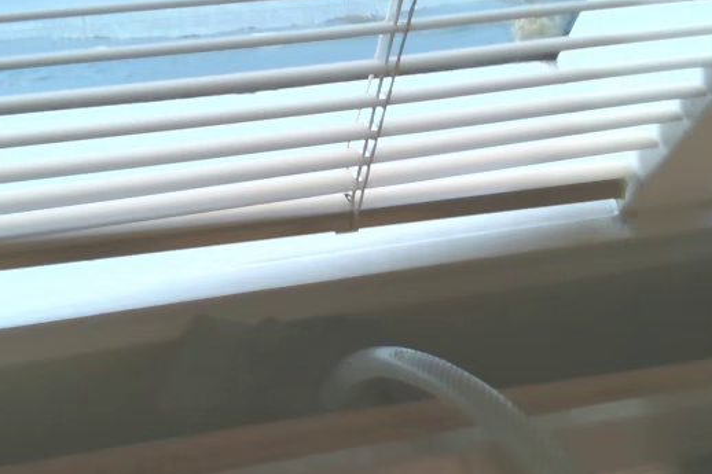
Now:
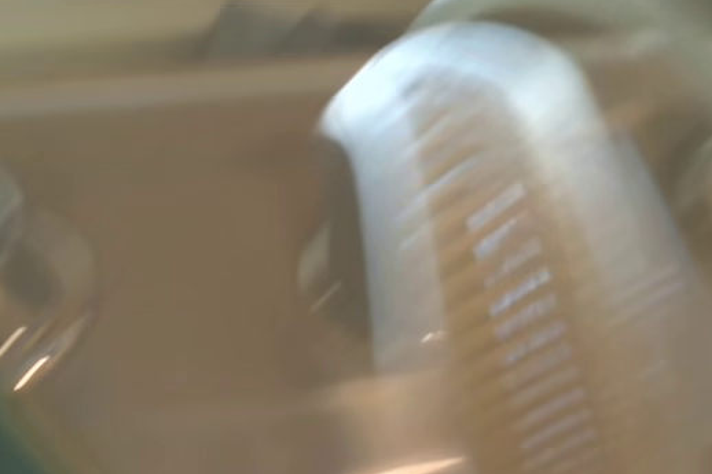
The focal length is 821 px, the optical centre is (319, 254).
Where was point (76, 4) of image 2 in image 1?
[65, 340]
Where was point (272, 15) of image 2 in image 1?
[233, 331]
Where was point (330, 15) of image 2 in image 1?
[282, 326]
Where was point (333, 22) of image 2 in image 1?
[285, 330]
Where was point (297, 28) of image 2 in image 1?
[255, 336]
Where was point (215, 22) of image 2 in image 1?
[184, 340]
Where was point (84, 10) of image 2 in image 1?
[72, 342]
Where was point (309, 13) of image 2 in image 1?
[264, 326]
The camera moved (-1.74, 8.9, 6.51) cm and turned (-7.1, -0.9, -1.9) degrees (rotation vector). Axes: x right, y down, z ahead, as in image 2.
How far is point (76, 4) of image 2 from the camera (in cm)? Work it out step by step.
Same point in image 1: (65, 340)
Lens distortion: small
Corrected for the turn = (65, 340) rotated by (7.1, 0.9, 1.9) degrees = (79, 230)
Parallax in y = 230 - 4 = 226 px
Pixels from centre = 230 - 254 = -24 px
Depth = (focal length * move down - pixels from centre * move ahead) / parallax = (821 * 8.9 - (-24) * 6.51) / 226 = (7306.9 - (-156.24)) / 226 = 7463.14 / 226 = 33.0 cm
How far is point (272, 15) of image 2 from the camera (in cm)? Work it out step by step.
Same point in image 1: (233, 331)
Lens distortion: small
Corrected for the turn = (233, 331) rotated by (7.1, 0.9, 1.9) degrees = (246, 226)
Parallax in y = 226 - 15 = 211 px
Pixels from centre = 226 - 254 = -28 px
Depth = (focal length * move down - pixels from centre * move ahead) / parallax = (821 * 8.9 - (-28) * 6.51) / 211 = (7306.9 - (-182.28)) / 211 = 7489.18 / 211 = 35.5 cm
